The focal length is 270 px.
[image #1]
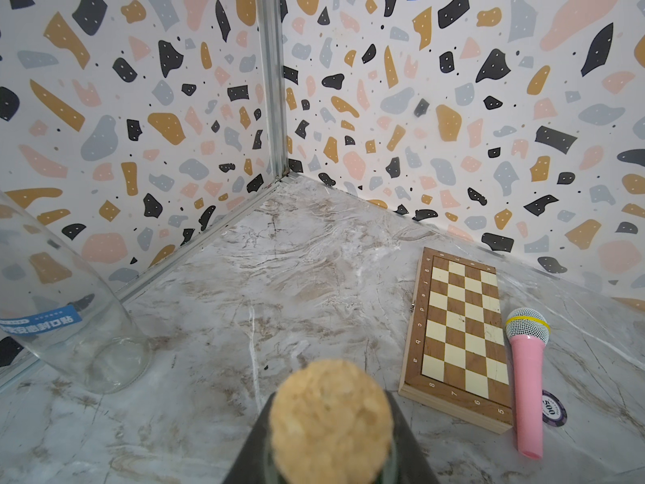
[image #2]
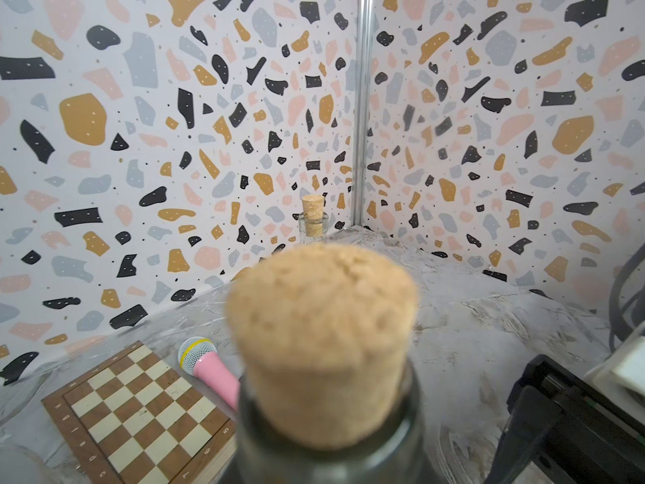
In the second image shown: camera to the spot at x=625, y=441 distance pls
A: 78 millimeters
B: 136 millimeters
B: 136 millimeters
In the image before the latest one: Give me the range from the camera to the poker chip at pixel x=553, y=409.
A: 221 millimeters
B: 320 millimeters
B: 320 millimeters
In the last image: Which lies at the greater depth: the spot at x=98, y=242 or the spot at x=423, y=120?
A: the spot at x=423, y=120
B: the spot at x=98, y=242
A: the spot at x=423, y=120
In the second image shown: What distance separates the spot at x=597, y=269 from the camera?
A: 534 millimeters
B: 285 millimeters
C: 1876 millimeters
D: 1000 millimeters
A: 534 millimeters
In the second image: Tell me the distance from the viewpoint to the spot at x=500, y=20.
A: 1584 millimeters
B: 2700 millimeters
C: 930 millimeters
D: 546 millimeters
D: 546 millimeters
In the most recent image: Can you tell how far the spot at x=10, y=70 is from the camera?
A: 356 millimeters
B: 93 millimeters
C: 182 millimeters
A: 356 millimeters
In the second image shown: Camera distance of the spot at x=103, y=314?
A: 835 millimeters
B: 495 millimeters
B: 495 millimeters
